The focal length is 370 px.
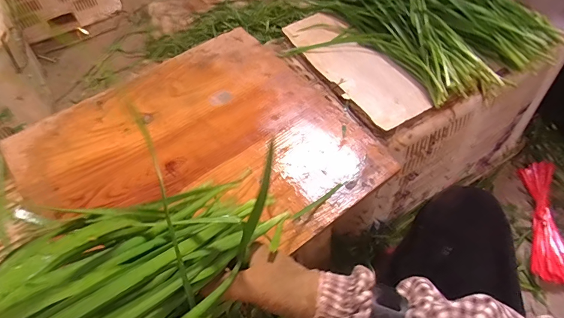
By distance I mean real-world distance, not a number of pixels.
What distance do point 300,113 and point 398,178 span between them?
10.35 inches

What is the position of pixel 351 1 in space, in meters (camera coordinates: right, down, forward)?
(0.158, -0.358, 0.848)

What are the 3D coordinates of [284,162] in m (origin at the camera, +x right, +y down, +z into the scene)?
(0.005, 0.006, 0.616)

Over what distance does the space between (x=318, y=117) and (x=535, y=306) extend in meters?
0.701

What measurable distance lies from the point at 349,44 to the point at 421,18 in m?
0.156

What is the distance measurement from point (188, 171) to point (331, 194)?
23.7 centimetres

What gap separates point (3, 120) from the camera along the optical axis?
1083 millimetres

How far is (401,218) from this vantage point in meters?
0.959

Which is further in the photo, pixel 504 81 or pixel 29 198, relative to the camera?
pixel 504 81

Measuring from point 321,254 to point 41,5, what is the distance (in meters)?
1.470

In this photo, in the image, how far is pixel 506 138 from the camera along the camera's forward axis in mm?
1002

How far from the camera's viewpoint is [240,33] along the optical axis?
0.820m

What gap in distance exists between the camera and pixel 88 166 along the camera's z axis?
625 mm

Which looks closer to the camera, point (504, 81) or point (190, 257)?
point (190, 257)

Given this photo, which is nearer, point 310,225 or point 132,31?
point 310,225

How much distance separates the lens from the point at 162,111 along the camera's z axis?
2.258 ft

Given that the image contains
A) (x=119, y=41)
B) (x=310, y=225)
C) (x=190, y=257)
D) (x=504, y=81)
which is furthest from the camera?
(x=119, y=41)

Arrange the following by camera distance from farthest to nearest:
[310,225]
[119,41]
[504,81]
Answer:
[119,41]
[504,81]
[310,225]

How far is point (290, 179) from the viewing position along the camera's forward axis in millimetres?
594

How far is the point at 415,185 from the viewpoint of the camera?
85.3cm

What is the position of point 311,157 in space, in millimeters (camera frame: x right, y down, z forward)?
(49, -2, 629)

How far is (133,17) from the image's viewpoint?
5.128 ft

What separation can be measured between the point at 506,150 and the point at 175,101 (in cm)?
93.9
